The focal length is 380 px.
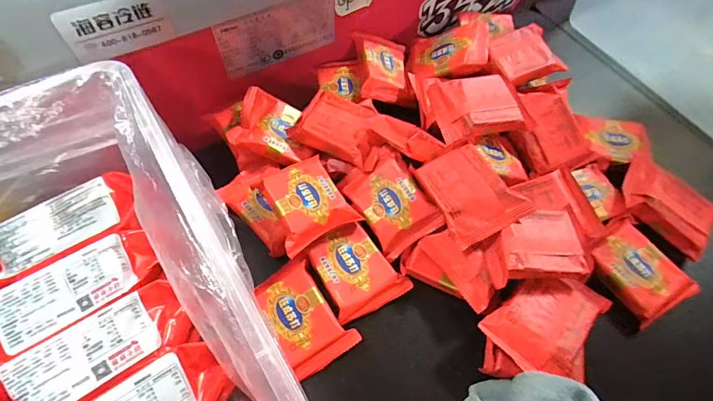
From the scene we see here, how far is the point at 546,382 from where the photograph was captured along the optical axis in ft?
0.850

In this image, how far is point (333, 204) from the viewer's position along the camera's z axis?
1.077ft

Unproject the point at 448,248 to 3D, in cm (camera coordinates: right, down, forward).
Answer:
(7.6, 4.0, 31.4)

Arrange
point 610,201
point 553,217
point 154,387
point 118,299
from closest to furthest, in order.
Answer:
point 154,387 → point 118,299 → point 553,217 → point 610,201

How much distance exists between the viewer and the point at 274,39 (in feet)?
1.248

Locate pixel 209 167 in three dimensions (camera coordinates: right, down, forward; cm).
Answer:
(-17.9, -4.0, 46.1)

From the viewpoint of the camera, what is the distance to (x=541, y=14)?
1.663 feet

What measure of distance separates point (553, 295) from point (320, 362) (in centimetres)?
19.1

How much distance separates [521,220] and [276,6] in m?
0.290

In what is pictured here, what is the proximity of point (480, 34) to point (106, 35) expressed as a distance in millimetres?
336

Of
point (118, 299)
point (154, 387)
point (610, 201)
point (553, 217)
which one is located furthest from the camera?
point (610, 201)

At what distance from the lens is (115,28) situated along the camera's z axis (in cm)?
28.4

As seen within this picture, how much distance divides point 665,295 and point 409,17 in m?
0.382

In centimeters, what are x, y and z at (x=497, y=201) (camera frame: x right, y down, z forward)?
(11.1, 0.1, 29.9)

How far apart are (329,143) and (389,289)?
0.144 m

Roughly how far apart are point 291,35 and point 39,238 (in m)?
0.279

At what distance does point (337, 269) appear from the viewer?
1.052ft

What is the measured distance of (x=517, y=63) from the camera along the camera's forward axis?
0.376 m

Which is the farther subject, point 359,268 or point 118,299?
point 359,268

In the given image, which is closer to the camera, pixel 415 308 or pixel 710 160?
pixel 415 308

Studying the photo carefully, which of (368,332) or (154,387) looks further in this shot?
(368,332)

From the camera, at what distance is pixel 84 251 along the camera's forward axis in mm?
271

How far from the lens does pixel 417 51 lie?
41.4cm
